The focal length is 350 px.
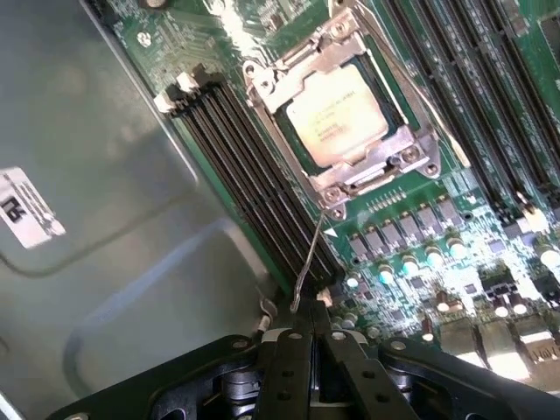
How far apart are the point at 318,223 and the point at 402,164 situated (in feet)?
0.194

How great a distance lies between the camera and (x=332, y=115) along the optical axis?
0.174 m

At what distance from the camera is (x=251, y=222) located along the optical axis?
0.220 meters

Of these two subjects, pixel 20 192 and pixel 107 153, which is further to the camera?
pixel 107 153

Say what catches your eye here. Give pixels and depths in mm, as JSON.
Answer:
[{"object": "cpu cover", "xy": [385, 152], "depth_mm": 173}, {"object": "grey case wall", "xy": [105, 175], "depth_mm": 163}]

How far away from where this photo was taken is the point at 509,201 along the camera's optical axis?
0.165m

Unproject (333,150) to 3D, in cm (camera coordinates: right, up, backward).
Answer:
(2.8, 3.3, -18.1)

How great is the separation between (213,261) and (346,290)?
8.5 centimetres

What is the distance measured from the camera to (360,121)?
0.171 meters

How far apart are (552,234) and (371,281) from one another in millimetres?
95

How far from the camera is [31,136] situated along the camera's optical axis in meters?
0.140

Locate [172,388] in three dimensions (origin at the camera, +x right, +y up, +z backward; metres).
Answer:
(-0.026, -0.042, -0.082)

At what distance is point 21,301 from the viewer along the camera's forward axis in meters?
0.114

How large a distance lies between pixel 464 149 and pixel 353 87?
0.061 metres

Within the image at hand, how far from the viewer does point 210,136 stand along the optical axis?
0.205 metres

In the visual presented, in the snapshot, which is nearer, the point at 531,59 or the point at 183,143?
the point at 531,59

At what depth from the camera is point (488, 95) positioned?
153mm

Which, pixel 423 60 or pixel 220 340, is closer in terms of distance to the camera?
pixel 220 340
